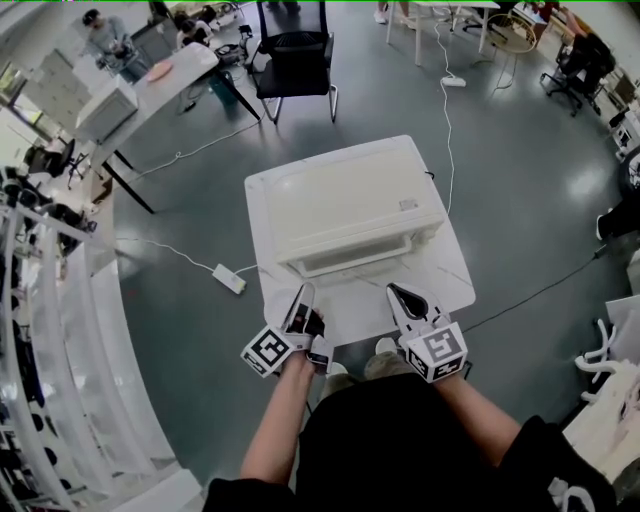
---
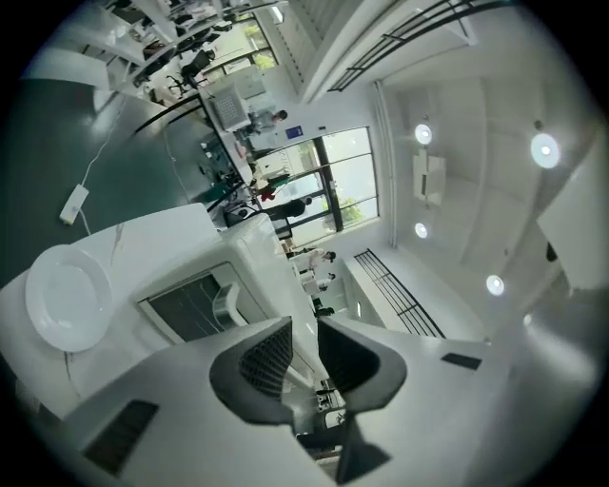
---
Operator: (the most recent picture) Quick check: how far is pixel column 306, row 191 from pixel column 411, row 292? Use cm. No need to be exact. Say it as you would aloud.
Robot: Five hundred centimetres.
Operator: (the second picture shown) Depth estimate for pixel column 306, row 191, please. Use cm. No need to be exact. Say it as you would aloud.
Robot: Four hundred eighty-two centimetres.
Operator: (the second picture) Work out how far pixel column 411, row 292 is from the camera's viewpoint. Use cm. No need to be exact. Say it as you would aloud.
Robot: Four hundred seven centimetres.
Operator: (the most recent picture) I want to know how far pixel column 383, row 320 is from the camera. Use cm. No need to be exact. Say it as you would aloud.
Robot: Three hundred seventy-one centimetres.
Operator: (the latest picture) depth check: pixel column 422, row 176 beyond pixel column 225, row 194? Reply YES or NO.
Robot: YES.
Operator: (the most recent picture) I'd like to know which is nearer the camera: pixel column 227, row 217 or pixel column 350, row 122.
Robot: Pixel column 227, row 217.
